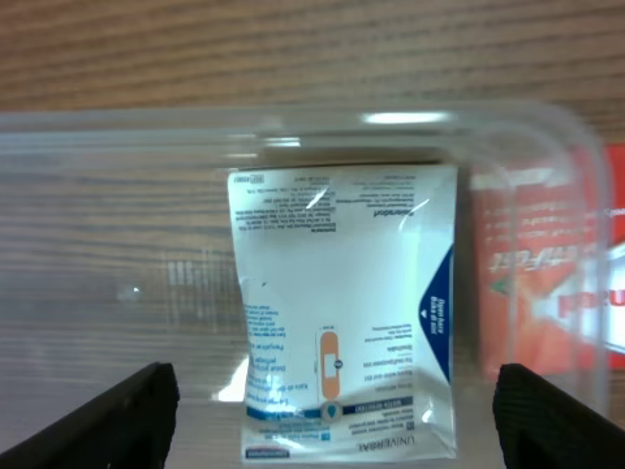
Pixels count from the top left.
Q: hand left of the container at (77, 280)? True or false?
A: False.
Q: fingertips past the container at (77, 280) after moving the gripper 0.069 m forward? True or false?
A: False.
